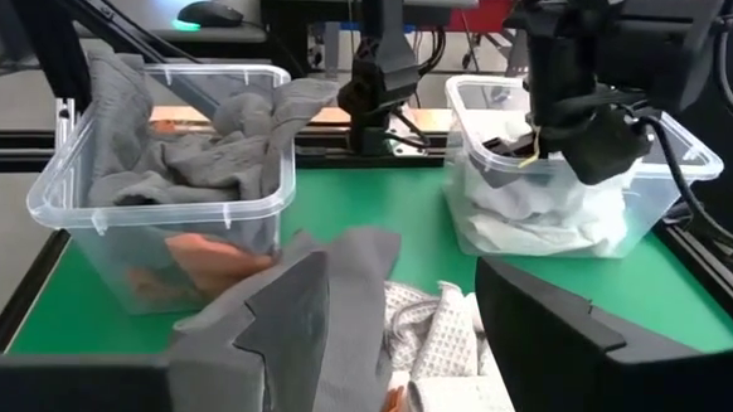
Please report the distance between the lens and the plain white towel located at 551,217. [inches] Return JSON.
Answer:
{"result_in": 17.6}
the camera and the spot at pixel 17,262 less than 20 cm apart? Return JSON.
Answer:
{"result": false}
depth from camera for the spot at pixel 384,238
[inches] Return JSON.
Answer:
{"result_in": 17.7}
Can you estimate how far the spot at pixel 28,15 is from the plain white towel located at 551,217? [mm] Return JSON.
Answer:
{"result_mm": 581}
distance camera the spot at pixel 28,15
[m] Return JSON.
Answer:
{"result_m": 0.403}
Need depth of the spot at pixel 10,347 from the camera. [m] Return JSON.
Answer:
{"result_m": 0.353}
